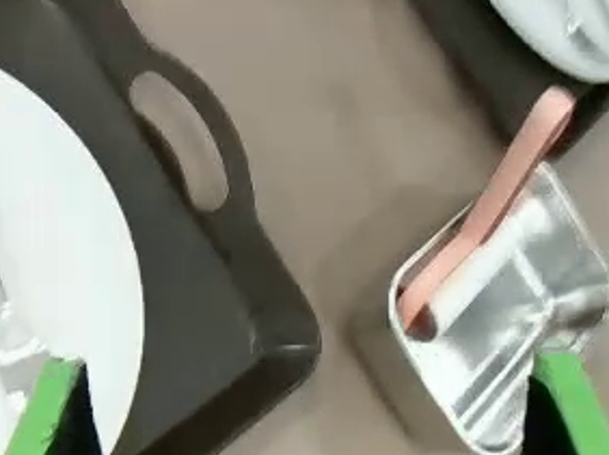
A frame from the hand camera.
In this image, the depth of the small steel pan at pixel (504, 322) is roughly 53.5 cm.
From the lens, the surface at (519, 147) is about 38.7 cm away.
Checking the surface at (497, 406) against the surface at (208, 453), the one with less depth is the surface at (208, 453).
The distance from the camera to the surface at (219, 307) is 42.3 cm.
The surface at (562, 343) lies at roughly 51.9 cm from the camera.
